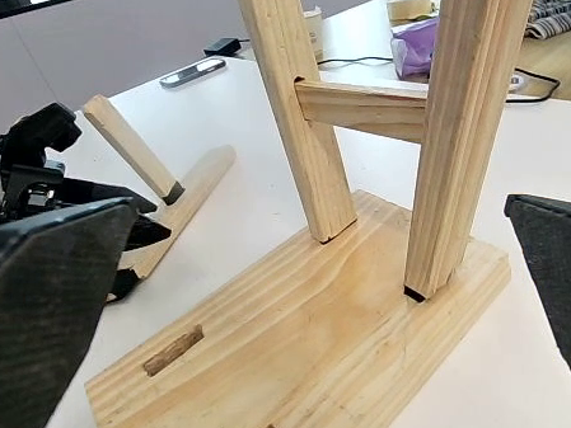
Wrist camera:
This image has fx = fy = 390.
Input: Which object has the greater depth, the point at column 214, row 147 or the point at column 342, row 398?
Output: point at column 214, row 147
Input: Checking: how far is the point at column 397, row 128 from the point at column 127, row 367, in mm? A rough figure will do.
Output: 218
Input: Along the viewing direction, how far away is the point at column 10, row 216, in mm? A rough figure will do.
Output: 275
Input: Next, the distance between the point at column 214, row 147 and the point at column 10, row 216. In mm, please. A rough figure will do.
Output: 310
